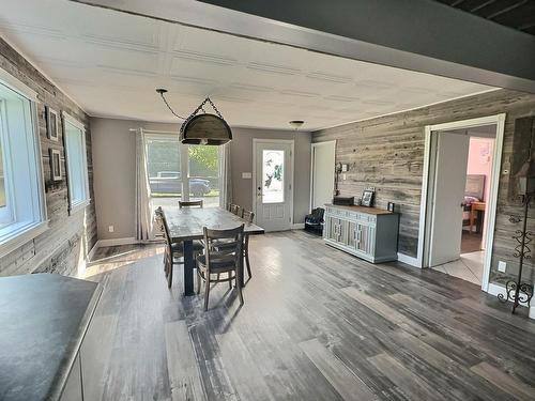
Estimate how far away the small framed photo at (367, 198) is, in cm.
513.3
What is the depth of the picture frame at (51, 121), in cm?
301.8
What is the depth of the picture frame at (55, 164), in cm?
307.7
